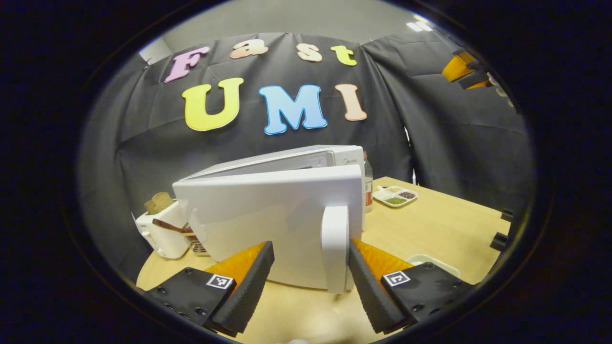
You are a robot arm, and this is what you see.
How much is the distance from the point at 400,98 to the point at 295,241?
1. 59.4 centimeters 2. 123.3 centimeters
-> 2. 123.3 centimeters
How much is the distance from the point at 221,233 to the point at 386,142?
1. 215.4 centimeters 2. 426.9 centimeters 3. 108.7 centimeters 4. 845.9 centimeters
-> 3. 108.7 centimeters
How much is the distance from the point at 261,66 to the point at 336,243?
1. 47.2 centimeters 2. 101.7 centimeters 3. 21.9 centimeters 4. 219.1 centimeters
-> 2. 101.7 centimeters
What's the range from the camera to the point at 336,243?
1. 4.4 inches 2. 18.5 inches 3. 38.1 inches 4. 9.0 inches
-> 1. 4.4 inches
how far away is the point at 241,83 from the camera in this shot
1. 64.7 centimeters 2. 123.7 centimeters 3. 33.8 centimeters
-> 1. 64.7 centimeters
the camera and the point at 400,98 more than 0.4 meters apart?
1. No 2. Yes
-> 2. Yes
